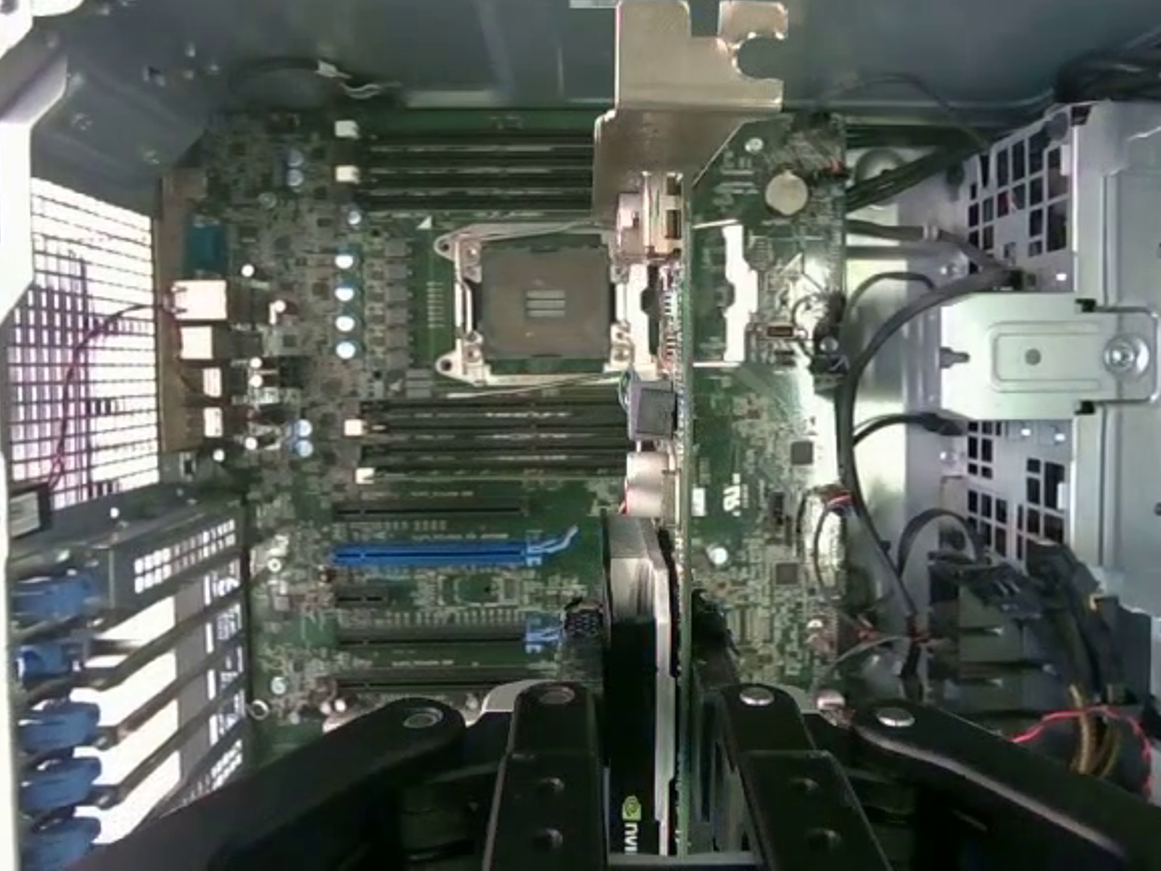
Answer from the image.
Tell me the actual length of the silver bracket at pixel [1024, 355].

8.6 centimetres

